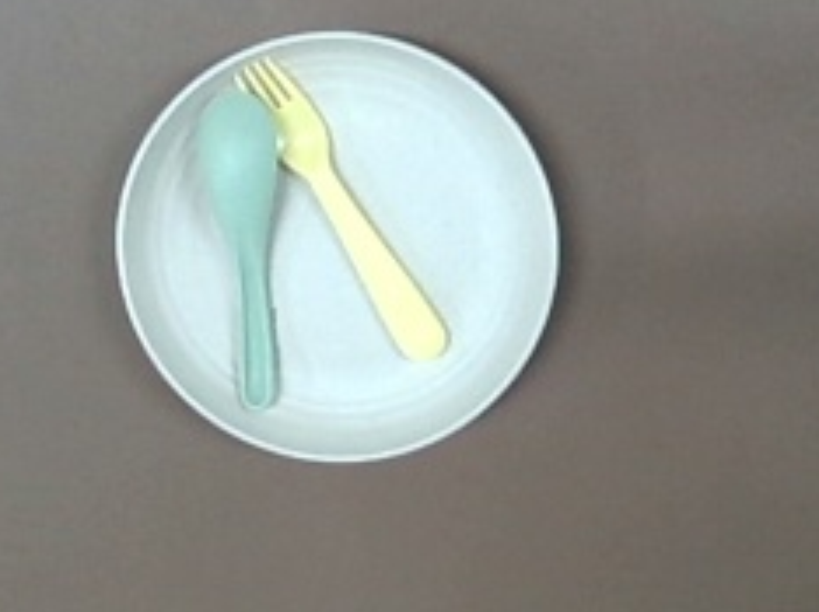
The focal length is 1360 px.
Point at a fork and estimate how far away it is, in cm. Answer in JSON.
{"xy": [397, 295], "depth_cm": 63.1}
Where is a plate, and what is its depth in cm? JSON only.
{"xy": [474, 211], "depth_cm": 63.0}
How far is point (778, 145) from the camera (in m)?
0.62
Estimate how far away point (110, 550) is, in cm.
66.8
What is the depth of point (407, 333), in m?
0.64
